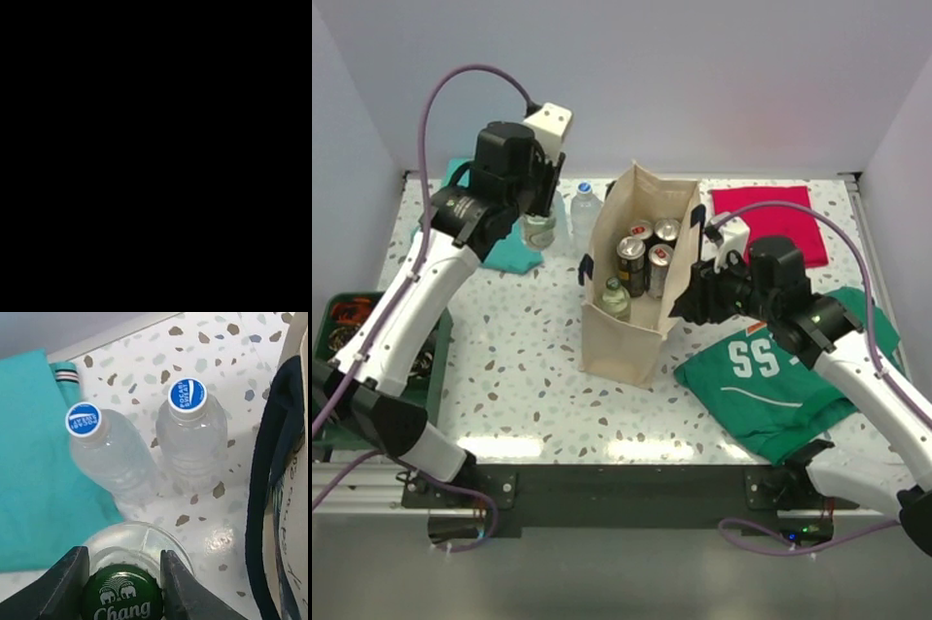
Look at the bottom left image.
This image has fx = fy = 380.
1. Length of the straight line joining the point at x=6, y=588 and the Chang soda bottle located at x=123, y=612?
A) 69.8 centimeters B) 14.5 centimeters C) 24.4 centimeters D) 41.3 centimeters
D
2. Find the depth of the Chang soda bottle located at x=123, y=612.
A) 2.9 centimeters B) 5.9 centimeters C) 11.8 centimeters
C
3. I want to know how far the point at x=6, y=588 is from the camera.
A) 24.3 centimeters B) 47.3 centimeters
B
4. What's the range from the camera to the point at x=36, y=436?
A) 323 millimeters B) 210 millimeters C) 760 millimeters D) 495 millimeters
D
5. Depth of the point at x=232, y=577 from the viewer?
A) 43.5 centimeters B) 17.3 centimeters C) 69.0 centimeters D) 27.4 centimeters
A
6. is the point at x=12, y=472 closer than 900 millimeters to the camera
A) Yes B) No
A
